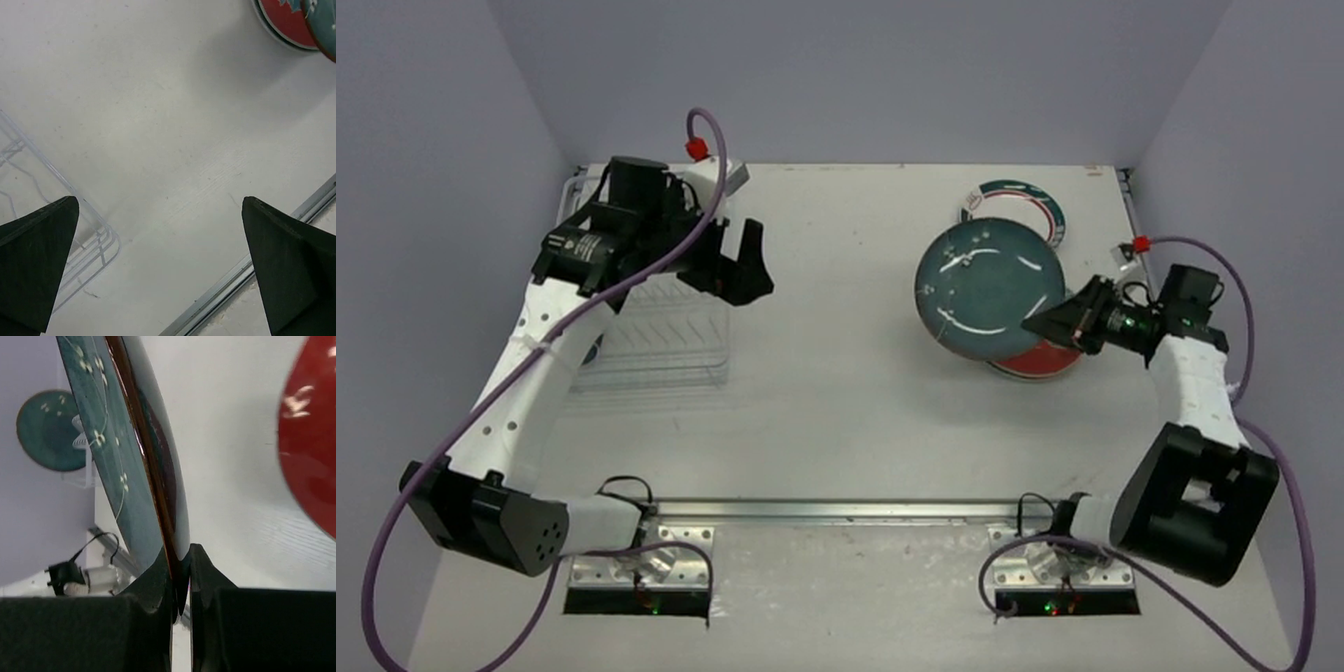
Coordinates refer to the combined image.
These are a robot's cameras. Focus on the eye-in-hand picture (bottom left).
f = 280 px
What's the distance to the point at <30, 598> from the camera position? 0.036 meters.
Which of the point at <13, 465> and the point at <313, 430> is at the greater distance from the camera? The point at <13, 465>.
Using depth, how far is the point at <319, 386> from the point at <30, 598>? 0.259 meters.
Based on this photo, what's the distance between the point at <13, 465> and the point at <237, 408>? 0.739 meters.
distance from the point at <313, 430> to the point at <152, 629>? 0.235 meters.
At what distance from the camera does the point at <319, 386> appear? 0.221 meters.
Between the point at <152, 629> and the point at <237, 408>, which is at greater depth? The point at <237, 408>.
